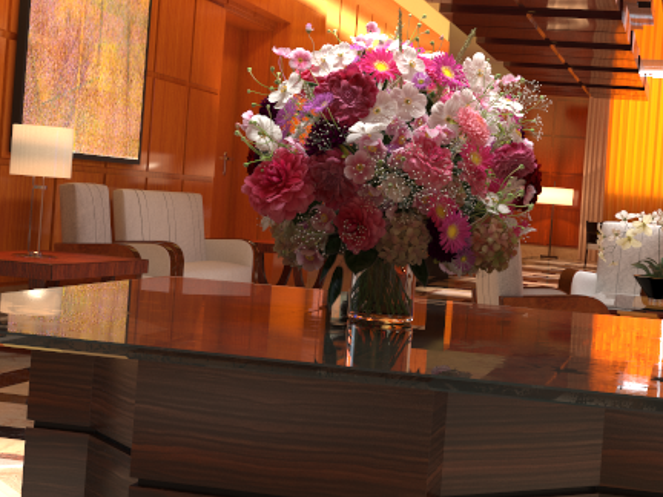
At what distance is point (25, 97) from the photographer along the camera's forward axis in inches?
348

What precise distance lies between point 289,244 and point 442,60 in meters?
0.51

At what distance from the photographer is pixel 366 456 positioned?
2262 millimetres

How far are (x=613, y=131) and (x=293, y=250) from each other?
27.2 meters

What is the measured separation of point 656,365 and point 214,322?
2.76ft

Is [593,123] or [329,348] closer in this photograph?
[329,348]

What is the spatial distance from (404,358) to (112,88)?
26.7 feet

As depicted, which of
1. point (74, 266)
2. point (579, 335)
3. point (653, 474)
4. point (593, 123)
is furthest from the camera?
point (593, 123)

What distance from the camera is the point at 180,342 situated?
228 cm

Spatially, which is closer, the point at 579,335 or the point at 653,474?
the point at 653,474

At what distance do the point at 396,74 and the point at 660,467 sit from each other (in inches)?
39.8

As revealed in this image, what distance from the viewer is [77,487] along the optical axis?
111 inches

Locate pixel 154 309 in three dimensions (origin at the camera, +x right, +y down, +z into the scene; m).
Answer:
(-0.37, 0.12, 2.84)

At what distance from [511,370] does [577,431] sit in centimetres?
38

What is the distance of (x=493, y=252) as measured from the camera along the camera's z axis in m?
2.77

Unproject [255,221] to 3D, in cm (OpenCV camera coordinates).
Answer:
(-78, -28, 1407)

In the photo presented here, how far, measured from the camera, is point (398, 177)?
2718 millimetres

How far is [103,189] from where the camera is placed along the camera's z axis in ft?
30.3

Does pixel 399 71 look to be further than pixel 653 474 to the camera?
Yes

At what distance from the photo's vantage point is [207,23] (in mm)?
12061

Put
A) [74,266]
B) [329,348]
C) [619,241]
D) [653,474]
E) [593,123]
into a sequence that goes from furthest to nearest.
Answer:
[593,123]
[619,241]
[74,266]
[653,474]
[329,348]

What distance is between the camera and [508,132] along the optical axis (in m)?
2.80

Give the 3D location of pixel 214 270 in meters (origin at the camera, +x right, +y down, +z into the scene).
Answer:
(-0.90, 0.17, 10.50)
